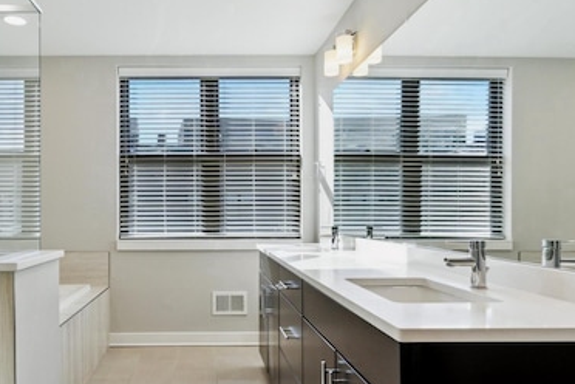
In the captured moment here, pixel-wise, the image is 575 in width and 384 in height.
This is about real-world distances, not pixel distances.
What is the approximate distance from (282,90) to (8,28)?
2543mm

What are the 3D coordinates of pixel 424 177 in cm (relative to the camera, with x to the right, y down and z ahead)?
(60, -6, 233)

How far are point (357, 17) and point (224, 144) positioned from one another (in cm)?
152

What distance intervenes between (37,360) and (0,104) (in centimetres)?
107

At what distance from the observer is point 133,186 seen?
13.0 ft

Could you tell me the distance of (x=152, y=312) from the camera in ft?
12.8

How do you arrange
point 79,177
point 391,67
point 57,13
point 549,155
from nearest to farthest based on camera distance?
point 549,155
point 391,67
point 57,13
point 79,177

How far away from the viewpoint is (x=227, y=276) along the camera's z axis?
13.2 ft

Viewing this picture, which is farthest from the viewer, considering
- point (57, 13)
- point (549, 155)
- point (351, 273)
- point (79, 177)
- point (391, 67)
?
point (79, 177)

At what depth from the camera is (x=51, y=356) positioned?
194 cm

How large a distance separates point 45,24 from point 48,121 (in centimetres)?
90

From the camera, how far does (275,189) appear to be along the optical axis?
420cm

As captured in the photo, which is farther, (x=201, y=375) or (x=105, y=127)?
(x=105, y=127)

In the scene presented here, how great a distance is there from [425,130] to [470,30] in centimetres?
51

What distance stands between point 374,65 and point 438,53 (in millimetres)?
653

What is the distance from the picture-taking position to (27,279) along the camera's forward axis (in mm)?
1681

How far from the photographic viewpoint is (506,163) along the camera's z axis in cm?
176

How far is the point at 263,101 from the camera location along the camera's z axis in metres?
4.21

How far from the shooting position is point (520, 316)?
1.20 metres

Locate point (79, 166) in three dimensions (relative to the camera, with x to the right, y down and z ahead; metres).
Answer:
(-1.73, -0.21, 3.84)

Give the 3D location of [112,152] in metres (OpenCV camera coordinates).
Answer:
(-1.47, -0.33, 3.90)

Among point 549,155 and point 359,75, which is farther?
point 359,75
